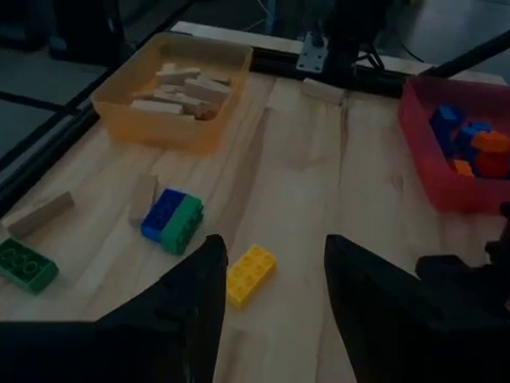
1. Lining up with the green brick near (22, 265) — what's the left/right and up/down move for the gripper?
Left: 23.7 cm, down: 12.9 cm
2. What move in the gripper's own frame would carry the fingertips to the small yellow plastic brick near (253, 267)?
Left: 0.5 cm, down: 14.0 cm, forward: 21.7 cm
3. Tell me the gap between the fingertips and the tan wooden block near (24, 221).
About 37.7 cm
